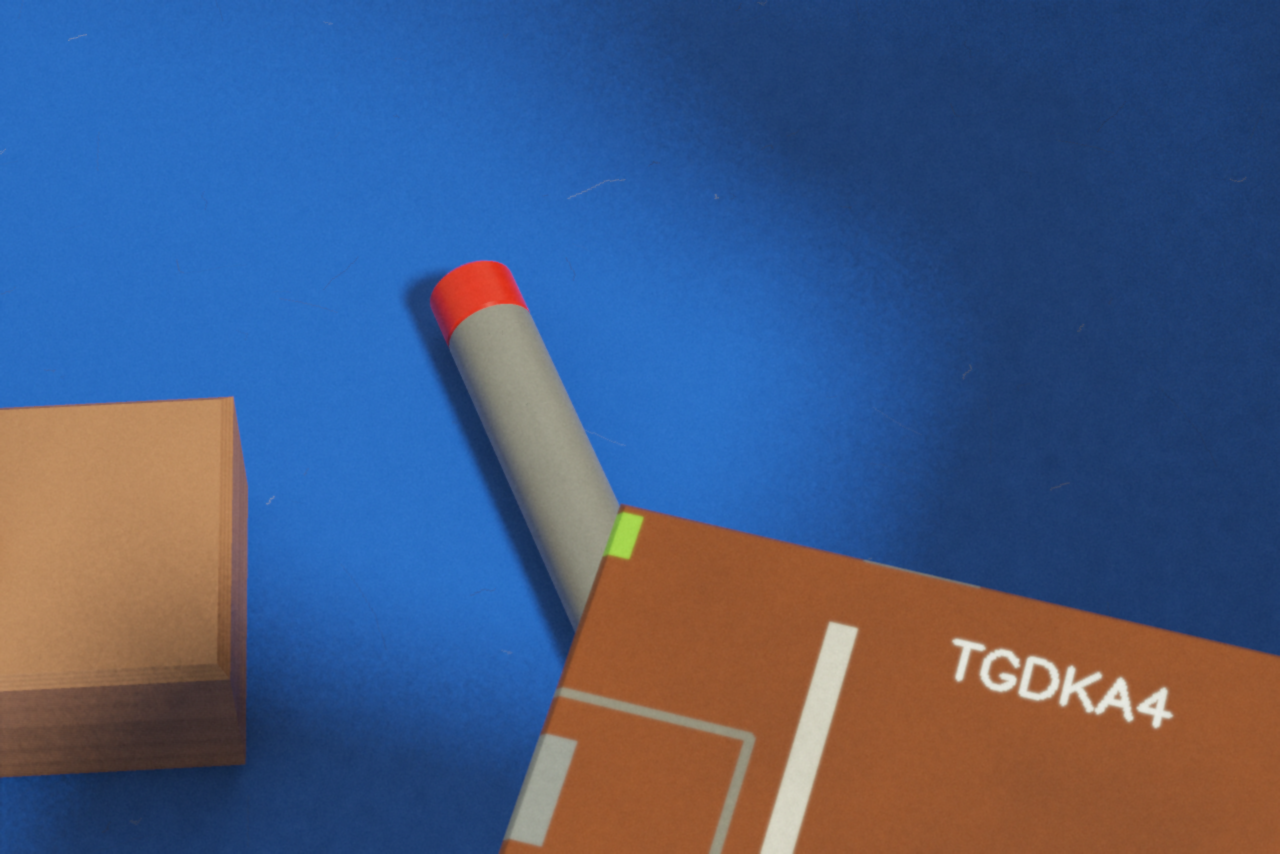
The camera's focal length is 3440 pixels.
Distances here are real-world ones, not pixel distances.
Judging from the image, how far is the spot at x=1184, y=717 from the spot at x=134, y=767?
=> 24.0cm
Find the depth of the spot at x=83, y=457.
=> 58.8cm
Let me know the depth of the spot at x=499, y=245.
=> 65.6cm
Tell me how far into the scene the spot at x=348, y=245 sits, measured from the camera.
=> 65.6cm
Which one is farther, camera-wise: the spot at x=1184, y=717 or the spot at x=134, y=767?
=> the spot at x=134, y=767
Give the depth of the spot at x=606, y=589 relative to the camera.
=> 40.9cm
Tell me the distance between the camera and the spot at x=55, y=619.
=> 56.9cm
